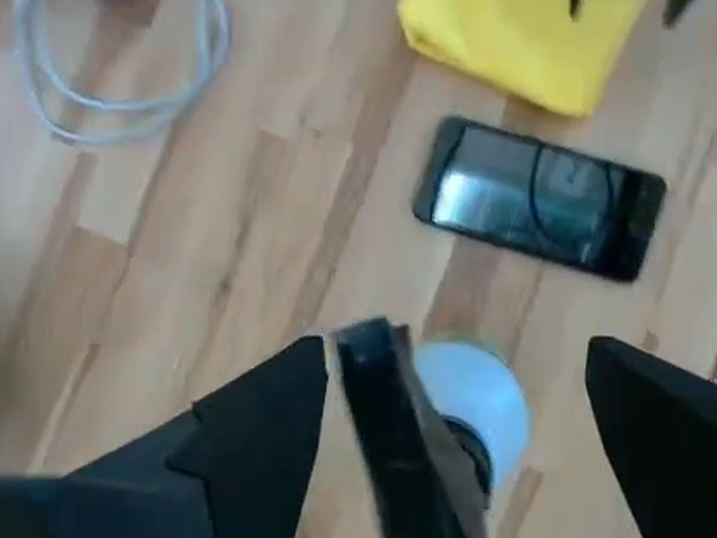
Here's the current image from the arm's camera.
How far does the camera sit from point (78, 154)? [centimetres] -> 43.9 cm
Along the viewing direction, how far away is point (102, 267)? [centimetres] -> 43.0 cm
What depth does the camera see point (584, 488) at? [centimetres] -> 34.6 cm
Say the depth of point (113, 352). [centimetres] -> 42.4 cm
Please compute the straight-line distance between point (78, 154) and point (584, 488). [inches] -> 17.0 in
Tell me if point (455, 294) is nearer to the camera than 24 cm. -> no
